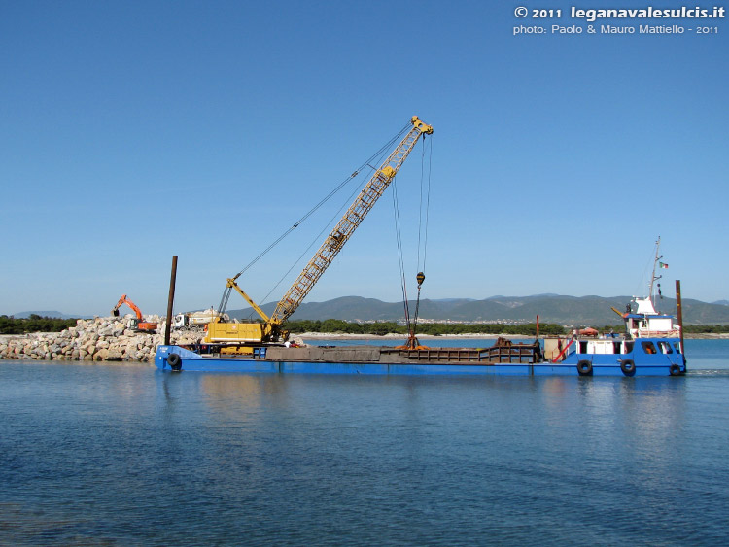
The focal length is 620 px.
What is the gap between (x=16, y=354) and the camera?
204 ft

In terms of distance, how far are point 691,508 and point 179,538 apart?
438 inches

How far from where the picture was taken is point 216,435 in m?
21.6

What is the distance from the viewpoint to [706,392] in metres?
34.7

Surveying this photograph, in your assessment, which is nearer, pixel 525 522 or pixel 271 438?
pixel 525 522

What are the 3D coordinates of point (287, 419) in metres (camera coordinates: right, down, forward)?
(-3.07, 5.79, 24.77)

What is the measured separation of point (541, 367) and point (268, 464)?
27.3 meters

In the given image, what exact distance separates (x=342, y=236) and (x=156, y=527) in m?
36.8

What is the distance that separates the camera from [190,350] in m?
47.8

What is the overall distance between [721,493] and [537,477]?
4349 millimetres

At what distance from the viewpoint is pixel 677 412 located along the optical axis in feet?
89.0

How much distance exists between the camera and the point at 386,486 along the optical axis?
15.5m

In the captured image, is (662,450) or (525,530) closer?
(525,530)

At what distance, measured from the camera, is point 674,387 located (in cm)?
3609

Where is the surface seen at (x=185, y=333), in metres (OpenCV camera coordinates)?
(-20.01, 6.72, 69.62)

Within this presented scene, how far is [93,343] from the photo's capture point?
202 feet

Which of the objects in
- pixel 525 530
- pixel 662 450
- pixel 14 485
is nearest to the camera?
pixel 525 530

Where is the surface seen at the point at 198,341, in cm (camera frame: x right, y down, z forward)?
(-1423, 584, 5359)

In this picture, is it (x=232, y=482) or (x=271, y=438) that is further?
(x=271, y=438)

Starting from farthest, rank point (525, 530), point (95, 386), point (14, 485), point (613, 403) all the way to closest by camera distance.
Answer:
point (95, 386) > point (613, 403) > point (14, 485) > point (525, 530)

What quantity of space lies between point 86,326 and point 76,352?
8.47m

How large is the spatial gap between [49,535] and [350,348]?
111 ft

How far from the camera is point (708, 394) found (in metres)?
33.4
